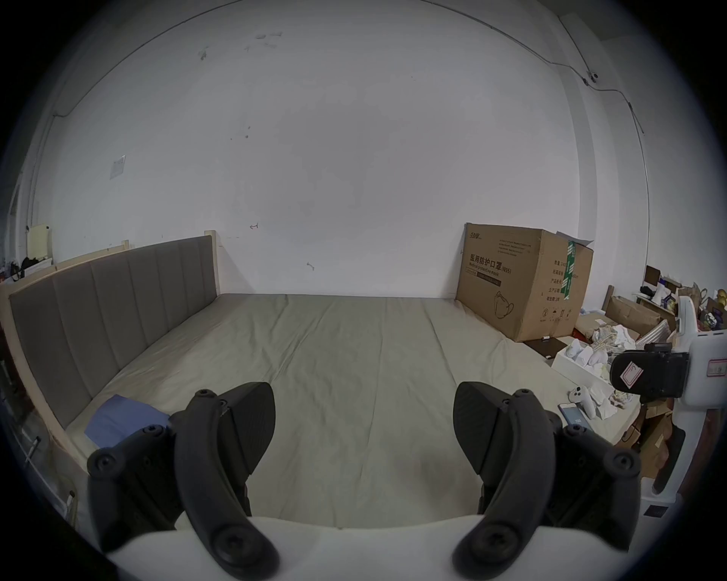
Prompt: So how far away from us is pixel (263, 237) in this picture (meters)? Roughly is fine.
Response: 1.11 meters or so.

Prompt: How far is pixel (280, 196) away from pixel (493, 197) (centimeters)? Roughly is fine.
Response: Best guess: 133 centimeters.

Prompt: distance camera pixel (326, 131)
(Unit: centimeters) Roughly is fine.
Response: Looks like 97 centimeters.

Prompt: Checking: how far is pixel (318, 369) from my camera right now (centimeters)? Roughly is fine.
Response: Close to 58 centimeters.

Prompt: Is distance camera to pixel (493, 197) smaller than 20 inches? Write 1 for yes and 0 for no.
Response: 0

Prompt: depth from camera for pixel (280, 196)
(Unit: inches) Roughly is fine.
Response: 42 inches, roughly.

